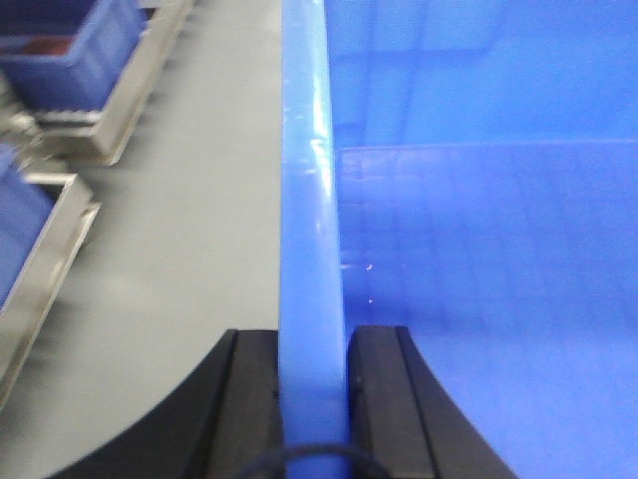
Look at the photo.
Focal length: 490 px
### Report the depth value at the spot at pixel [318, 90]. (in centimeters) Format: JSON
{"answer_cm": 12.0}

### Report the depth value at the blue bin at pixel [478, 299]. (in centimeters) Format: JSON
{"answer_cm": 26.9}

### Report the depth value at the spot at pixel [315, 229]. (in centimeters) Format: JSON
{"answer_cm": 10.1}

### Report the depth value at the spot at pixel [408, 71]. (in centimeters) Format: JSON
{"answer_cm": 29.9}

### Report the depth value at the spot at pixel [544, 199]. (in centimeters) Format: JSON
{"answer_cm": 31.6}

